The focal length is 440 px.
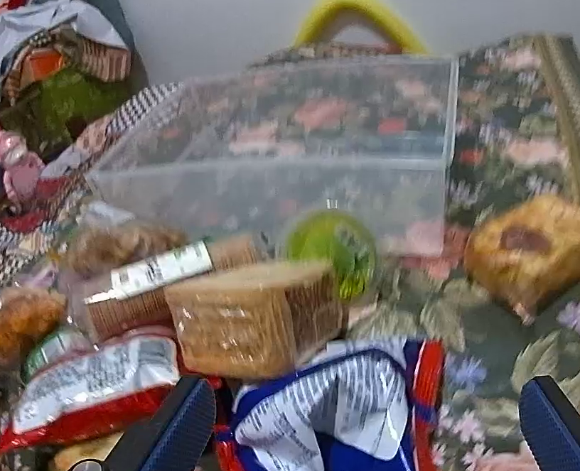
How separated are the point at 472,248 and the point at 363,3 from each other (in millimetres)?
1367

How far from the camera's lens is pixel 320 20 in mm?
1405

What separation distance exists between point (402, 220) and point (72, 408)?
0.643 ft

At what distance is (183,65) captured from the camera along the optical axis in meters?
1.68

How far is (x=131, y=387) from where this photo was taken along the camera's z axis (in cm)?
16.8

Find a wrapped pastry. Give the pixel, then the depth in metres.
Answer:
(534, 246), 0.197 metres

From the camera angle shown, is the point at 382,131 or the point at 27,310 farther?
the point at 382,131

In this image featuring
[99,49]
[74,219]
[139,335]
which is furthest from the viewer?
[99,49]

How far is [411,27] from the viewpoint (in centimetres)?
134.1

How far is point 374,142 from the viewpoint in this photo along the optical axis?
1.220 feet

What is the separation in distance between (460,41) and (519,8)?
0.786ft

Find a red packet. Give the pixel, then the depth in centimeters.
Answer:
(92, 388), 16.7 centimeters

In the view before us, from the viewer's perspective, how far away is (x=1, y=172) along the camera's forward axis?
1.01m

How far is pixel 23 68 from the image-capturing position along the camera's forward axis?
1293 millimetres

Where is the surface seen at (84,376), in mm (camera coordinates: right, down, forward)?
(-94, 59, 173)

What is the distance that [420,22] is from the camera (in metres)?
1.32

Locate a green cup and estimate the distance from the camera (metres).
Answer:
[330, 243], 0.227 metres

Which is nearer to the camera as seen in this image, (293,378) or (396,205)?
(293,378)

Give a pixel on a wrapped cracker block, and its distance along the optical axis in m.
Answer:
(249, 317), 0.164 m

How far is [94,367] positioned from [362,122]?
0.30m

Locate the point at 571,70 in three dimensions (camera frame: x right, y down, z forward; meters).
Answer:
(0.341, -0.218, 0.441)
